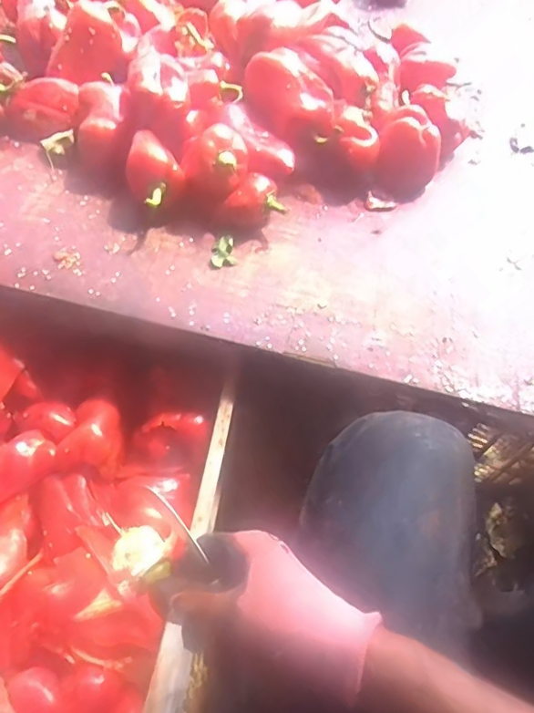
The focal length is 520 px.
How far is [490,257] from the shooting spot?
0.659m

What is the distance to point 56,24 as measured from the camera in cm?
79.2

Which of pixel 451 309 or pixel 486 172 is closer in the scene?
pixel 451 309

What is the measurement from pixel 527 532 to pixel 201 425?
0.577 m

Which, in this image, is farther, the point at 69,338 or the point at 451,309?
the point at 69,338

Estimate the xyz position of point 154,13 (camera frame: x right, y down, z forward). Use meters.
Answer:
(-0.194, -0.591, 0.889)

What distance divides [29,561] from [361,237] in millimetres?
564

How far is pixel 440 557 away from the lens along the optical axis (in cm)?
39.3

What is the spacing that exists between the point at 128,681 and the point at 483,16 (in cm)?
135.7

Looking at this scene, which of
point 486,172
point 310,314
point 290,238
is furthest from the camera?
point 486,172

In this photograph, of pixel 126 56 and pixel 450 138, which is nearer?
pixel 450 138

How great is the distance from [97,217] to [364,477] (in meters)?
0.470

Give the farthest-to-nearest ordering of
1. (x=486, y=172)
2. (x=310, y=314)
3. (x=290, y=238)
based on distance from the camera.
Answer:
1. (x=486, y=172)
2. (x=290, y=238)
3. (x=310, y=314)

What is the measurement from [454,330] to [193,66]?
51.6cm

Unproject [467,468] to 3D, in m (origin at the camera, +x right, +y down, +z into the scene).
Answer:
(0.167, 0.093, 0.430)

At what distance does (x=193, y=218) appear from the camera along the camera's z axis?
26.06 inches

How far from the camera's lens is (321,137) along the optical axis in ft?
2.223

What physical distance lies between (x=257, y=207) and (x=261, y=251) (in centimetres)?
5.4

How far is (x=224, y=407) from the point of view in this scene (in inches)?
23.41

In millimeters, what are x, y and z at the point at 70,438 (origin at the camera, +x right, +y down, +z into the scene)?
(-225, 93, 591)

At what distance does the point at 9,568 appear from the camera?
56.6 centimetres

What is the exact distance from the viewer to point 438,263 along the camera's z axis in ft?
2.157

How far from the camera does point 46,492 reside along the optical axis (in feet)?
1.971
